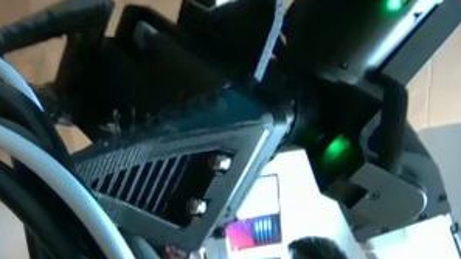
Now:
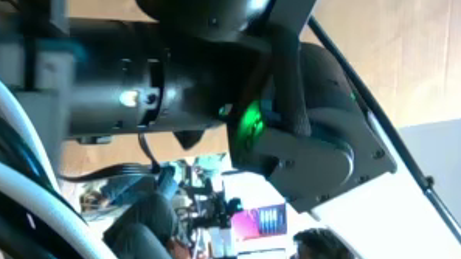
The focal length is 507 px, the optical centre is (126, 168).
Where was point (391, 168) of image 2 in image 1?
moved
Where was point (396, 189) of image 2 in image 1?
moved
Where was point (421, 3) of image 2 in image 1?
hidden
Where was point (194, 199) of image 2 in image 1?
hidden
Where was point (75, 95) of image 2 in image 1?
moved
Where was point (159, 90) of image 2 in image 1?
moved
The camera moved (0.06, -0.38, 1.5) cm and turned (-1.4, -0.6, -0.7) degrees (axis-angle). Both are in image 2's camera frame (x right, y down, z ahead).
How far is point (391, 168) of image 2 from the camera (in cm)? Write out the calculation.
In image 1: it moved, so can't triangulate
Depth ≈ 25.9 cm
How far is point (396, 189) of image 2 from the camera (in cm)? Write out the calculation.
In image 1: it moved, so can't triangulate
Depth ≈ 27.1 cm
